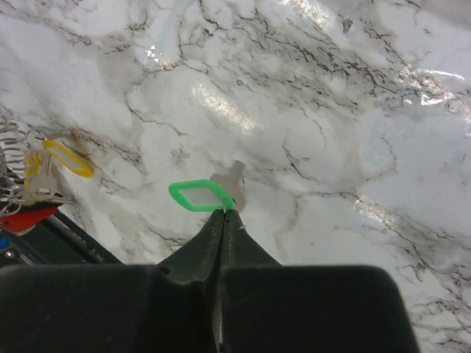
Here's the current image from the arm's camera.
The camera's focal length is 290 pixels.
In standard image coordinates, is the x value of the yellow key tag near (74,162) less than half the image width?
yes

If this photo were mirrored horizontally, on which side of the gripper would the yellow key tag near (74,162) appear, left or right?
right

